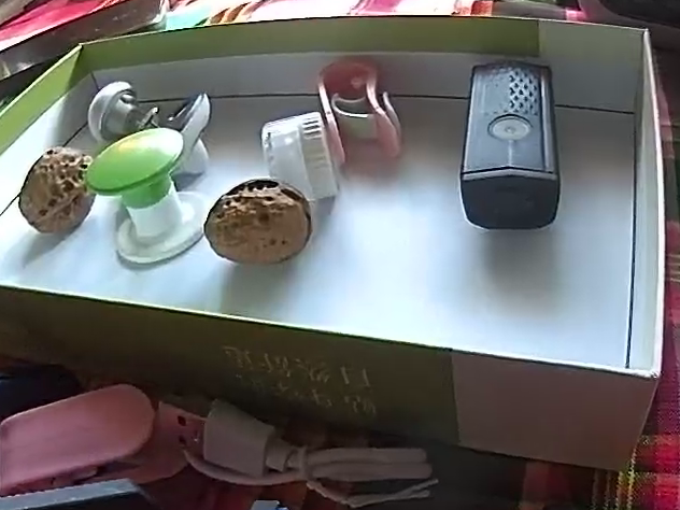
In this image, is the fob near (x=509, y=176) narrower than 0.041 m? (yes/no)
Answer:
Yes
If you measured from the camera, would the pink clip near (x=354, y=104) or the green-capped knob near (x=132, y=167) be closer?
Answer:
Should be the green-capped knob.
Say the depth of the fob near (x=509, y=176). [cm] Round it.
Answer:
Somewhere near 17 cm.
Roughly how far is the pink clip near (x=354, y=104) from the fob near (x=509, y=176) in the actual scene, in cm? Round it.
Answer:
I'd say 8 cm.
